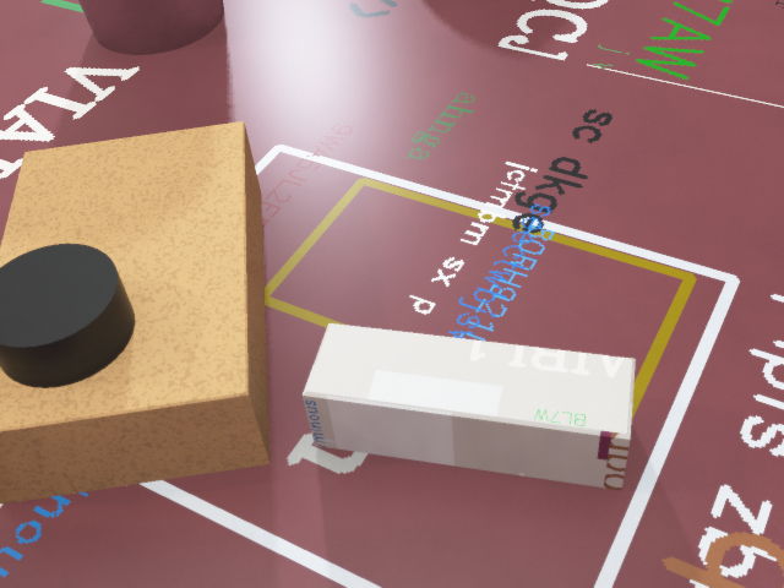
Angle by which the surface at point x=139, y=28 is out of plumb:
5°
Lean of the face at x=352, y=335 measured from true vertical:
90°
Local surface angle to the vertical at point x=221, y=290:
90°
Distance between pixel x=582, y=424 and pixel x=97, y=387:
11 cm
